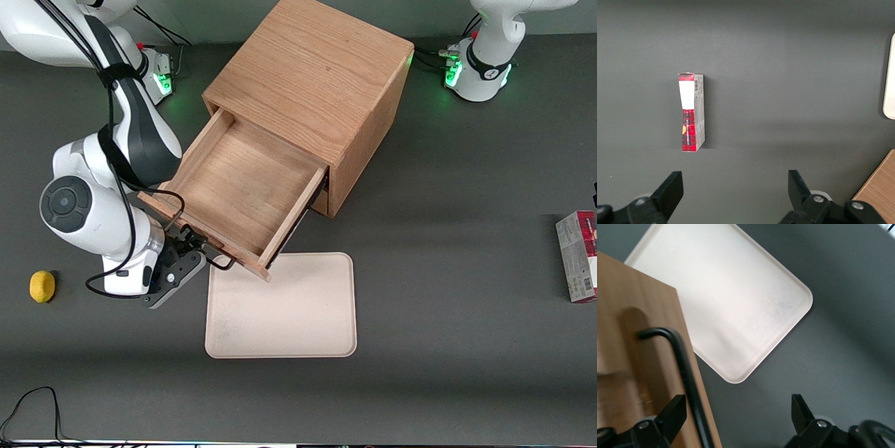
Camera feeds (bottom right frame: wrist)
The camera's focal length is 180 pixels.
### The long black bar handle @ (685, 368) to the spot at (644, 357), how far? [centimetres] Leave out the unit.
3.8

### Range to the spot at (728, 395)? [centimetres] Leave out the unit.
42.4

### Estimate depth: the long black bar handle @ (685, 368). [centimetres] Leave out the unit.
15.8

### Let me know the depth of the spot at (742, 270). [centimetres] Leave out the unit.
39.8

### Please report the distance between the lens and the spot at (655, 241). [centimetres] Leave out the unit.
41.0

